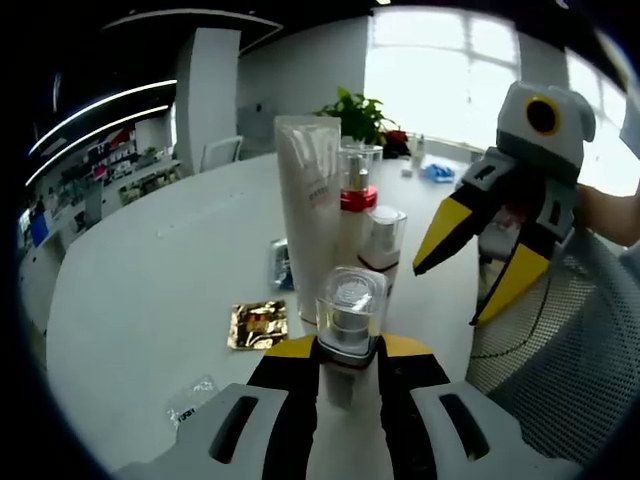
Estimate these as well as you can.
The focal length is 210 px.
what depth is the dark sachet at x=283, y=266 at
[cm] No need to be exact. Answer: 28 centimeters, roughly.
Checking: how far is the red-collared pump bottle at x=359, y=190 from my camera right now? [cm] No need to be exact. Answer: It's 16 centimeters away.
is the white tube at x=310, y=200 nearer to camera compared to the gold sachet at x=254, y=325 Answer: yes
I'm trying to tell which is farther from the camera, the surface at x=205, y=275 or the surface at x=315, y=103. Answer: Looks like the surface at x=315, y=103.
Say the depth of the surface at x=338, y=82. [cm] No need to be exact. Answer: Approximately 188 centimeters.
Need depth of the surface at x=354, y=243 from the camera. [cm] No need to be exact. Answer: 16 centimeters, roughly.
Which one is more in the foreground, the surface at x=444, y=124 or the surface at x=281, y=212? Answer: The surface at x=281, y=212 is in front.
Please compute the straight-line distance between the white tube at x=310, y=200 and the dark sachet at x=283, y=266. [cm] No need to be exact. Answer: Straight line: 19 centimeters.
